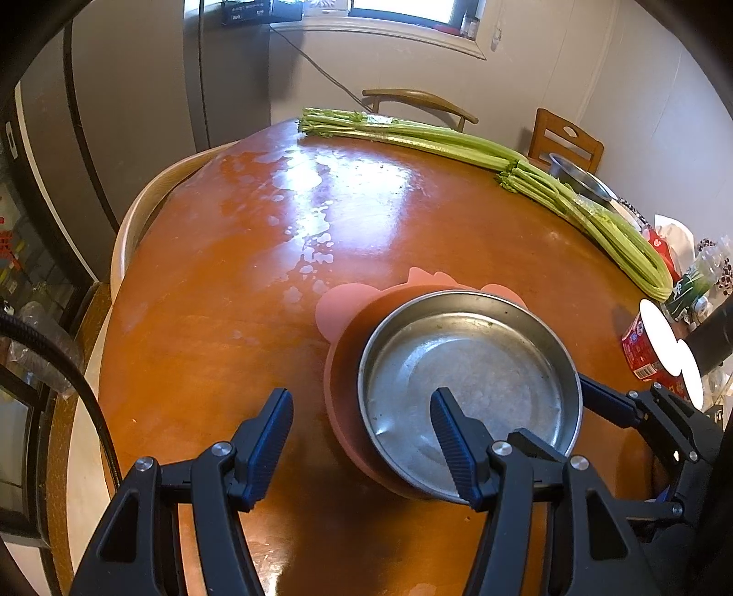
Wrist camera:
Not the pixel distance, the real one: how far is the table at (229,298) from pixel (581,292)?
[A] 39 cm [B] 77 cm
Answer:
A
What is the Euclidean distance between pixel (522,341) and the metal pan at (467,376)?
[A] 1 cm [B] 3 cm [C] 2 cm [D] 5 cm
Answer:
D
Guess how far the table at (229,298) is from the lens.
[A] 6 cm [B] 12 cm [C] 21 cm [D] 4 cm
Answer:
C
